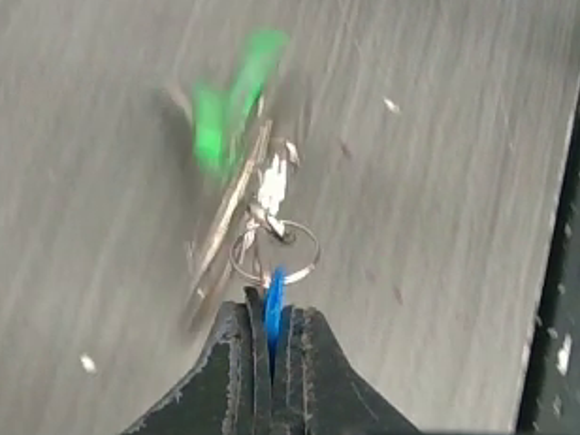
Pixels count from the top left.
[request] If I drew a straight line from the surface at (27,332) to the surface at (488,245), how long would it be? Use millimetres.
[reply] About 213 mm
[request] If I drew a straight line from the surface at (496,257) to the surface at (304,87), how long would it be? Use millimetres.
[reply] About 123 mm
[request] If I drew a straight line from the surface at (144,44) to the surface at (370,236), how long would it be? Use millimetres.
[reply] About 137 mm
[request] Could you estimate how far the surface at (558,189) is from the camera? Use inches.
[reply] About 14.7 in
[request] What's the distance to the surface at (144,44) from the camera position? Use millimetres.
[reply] About 342 mm
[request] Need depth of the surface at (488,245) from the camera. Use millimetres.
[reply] About 356 mm
